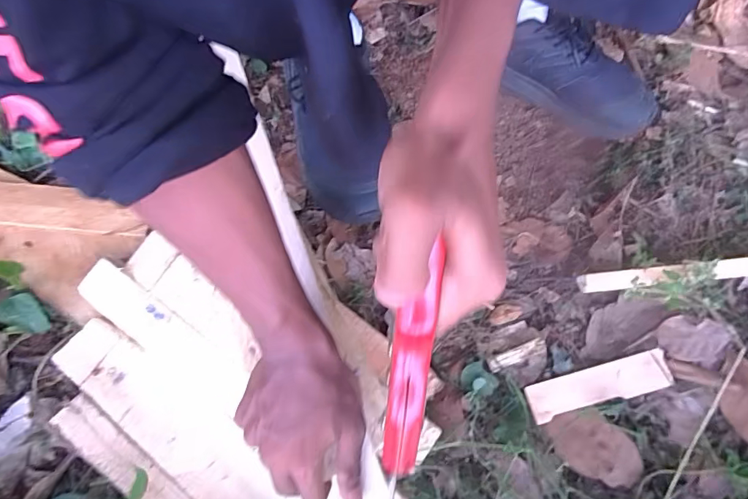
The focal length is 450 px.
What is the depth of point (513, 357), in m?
0.476
